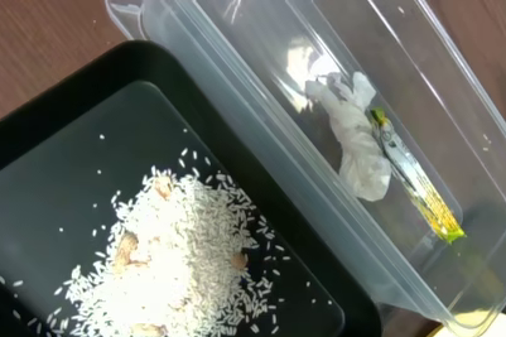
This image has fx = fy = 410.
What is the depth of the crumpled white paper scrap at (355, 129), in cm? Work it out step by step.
Actual size ≈ 10.7 cm
Opposite edges: (333, 73), (383, 197)
Size in pixels = √((383 - 333)² + (197 - 73)²) = 134 px
Depth = focal length × actual size / size in pixels = 410 × 10.7 / 134 = 32.7 cm
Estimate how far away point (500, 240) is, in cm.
31.3
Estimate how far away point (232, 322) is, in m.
0.304
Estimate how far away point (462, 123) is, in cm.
30.1
